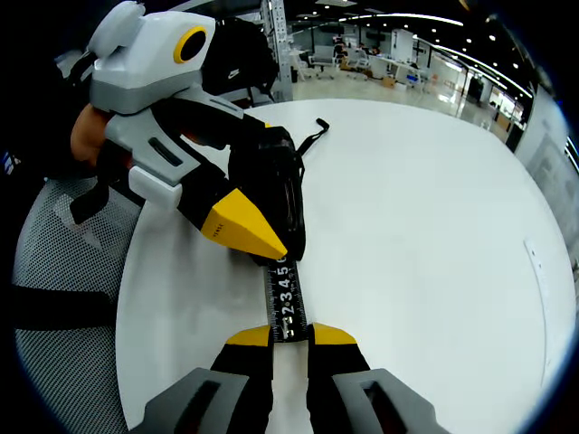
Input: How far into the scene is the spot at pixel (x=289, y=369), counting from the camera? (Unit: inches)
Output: 4.3 in.
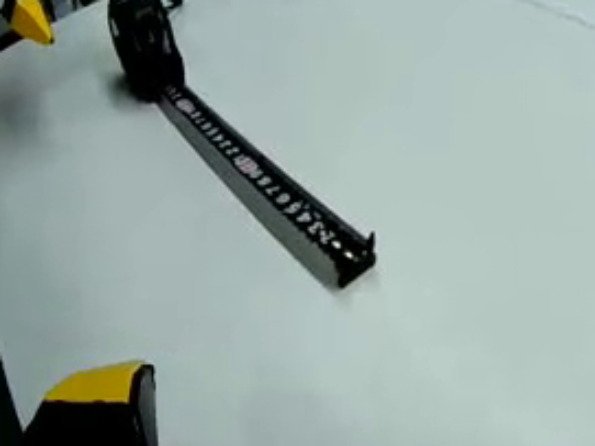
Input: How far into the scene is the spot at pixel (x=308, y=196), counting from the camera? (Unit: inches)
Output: 10.3 in.
